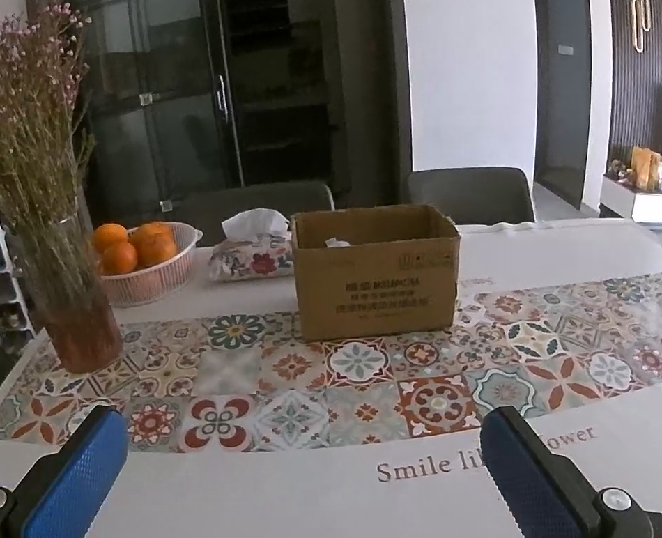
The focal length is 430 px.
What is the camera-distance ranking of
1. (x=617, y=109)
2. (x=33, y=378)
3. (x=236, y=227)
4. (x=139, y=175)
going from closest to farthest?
(x=33, y=378), (x=236, y=227), (x=139, y=175), (x=617, y=109)

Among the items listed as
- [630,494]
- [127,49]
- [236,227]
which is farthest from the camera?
[127,49]

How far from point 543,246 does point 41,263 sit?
3.125 ft

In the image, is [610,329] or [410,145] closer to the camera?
[610,329]

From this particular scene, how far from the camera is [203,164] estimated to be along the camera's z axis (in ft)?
5.90

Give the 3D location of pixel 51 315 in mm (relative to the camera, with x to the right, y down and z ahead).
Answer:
(-413, 65, 536)

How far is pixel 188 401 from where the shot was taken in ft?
1.74

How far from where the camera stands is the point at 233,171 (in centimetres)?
179.9

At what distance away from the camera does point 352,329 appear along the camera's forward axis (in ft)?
2.04

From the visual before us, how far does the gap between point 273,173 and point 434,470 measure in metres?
1.74

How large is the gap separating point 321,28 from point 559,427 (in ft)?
5.81

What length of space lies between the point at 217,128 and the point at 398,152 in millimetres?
773

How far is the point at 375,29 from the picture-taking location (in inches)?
65.65

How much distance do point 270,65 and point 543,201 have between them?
255.7 centimetres

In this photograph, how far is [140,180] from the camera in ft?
5.91

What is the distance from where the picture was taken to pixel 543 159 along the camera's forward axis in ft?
12.08

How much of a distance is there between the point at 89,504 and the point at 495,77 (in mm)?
1887

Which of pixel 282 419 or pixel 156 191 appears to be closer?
pixel 282 419

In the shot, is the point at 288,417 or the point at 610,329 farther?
the point at 610,329

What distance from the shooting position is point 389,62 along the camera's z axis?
5.394 ft

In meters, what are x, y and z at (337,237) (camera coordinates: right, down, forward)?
(0.011, -0.051, 0.707)

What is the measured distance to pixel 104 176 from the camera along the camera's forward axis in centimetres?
177.5

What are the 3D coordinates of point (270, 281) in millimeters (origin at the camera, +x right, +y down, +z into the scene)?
(-114, 23, 807)
